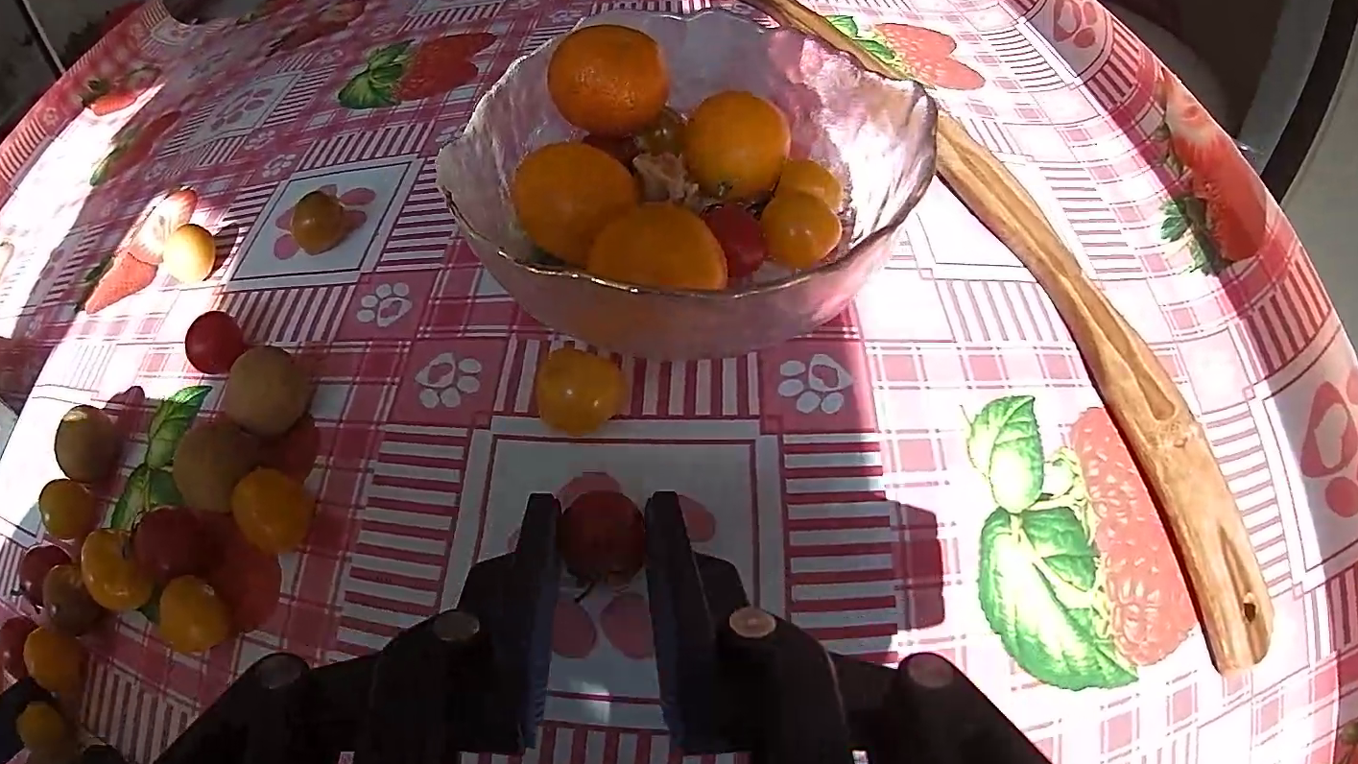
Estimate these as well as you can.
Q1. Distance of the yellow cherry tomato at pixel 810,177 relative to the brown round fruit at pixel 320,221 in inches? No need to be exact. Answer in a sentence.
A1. The brown round fruit at pixel 320,221 and the yellow cherry tomato at pixel 810,177 sit about 6 inches from each other.

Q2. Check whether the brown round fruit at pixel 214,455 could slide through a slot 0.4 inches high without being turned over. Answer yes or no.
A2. no

